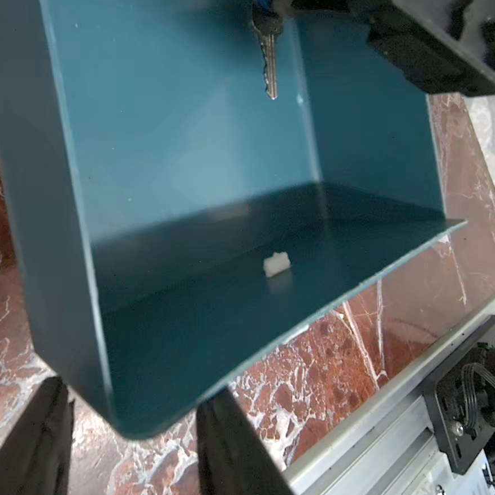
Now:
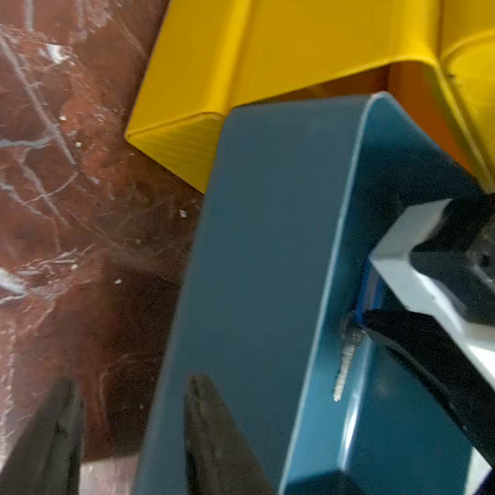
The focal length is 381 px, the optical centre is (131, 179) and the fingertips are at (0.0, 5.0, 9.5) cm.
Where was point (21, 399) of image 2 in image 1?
out of view
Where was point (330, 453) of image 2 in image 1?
[296, 167]
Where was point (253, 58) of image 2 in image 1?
out of view
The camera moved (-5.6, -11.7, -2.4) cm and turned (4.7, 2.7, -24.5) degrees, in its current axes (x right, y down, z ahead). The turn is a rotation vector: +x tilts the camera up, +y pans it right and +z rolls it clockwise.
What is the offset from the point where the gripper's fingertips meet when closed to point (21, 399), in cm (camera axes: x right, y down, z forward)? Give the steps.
Match in image 1: out of view, so can't triangulate
Estimated depth ≈ 18.1 cm
Right of the camera ≈ -5.2 cm
Down from the camera ≈ 9.8 cm
From the fingertips = (right, down, depth) − fingertips = (-5.2, 9.8, 18.1) − (0.0, 5.0, 9.5) = (-5.2, 4.8, 8.6) cm
Between the fingers? no
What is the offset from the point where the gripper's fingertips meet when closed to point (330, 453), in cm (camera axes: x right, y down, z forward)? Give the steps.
Match in image 1: (296, 167)
Lens distortion: small, but non-square pixels can throw off triangulation
Estimated depth ≈ 24.2 cm
Right of the camera ≈ 12.7 cm
Down from the camera ≈ 16.4 cm
From the fingertips = (right, down, depth) − fingertips = (12.7, 16.4, 24.2) − (0.0, 5.0, 9.5) = (12.7, 11.4, 14.7) cm
Between the fingers? no
